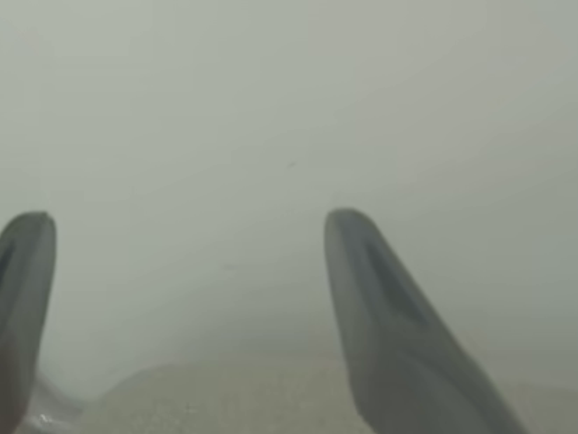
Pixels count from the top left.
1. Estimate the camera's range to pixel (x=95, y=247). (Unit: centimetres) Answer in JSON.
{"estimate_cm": 64.3}
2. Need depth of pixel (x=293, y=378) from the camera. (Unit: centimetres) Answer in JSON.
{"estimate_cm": 41.3}
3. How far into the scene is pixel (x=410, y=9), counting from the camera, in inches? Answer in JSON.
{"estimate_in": 17.9}
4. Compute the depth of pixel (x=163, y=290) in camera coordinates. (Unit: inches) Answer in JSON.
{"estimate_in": 25.7}
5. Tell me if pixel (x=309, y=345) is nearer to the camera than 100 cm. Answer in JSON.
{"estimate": true}
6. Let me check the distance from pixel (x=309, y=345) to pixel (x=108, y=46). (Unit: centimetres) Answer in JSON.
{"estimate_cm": 32.4}
